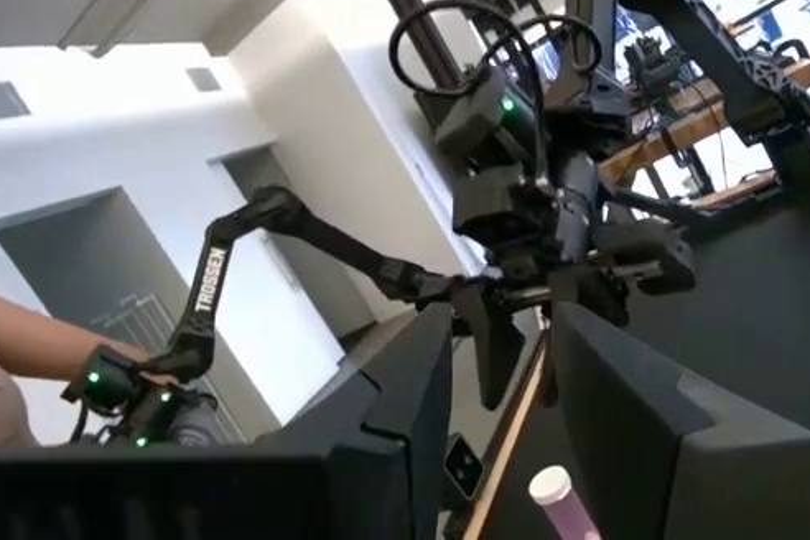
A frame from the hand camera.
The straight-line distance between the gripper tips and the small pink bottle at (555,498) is 10 inches.
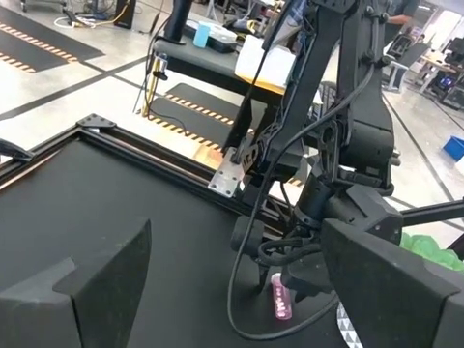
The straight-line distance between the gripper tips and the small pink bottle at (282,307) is 16 inches.
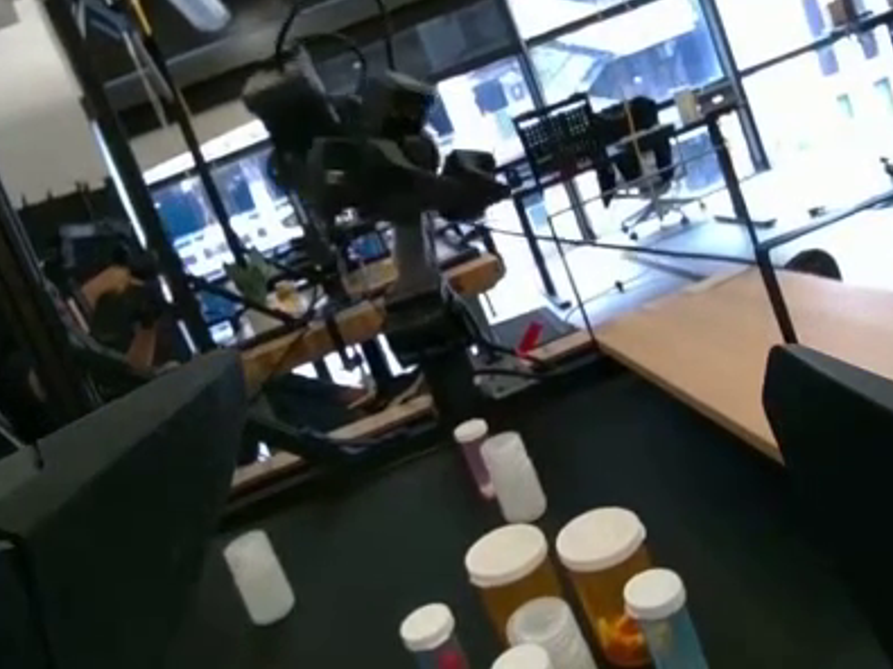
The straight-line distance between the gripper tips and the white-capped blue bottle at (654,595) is 10 inches.
